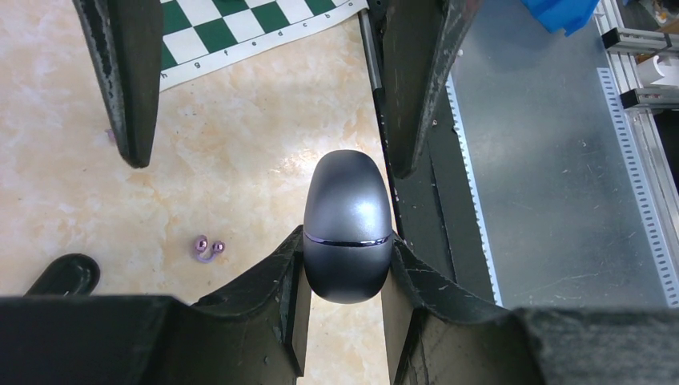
**Question:** I need the length of the charging case at pixel x=349, y=228.
**Answer:** 52 millimeters

**Question:** Width across the charging case at pixel x=349, y=228, please.
**Answer:** 27 millimeters

**Question:** I need to know which of the tiny purple earbud at pixel x=207, y=248 and the charging case at pixel x=349, y=228 is farther from the camera.
**Answer:** The tiny purple earbud

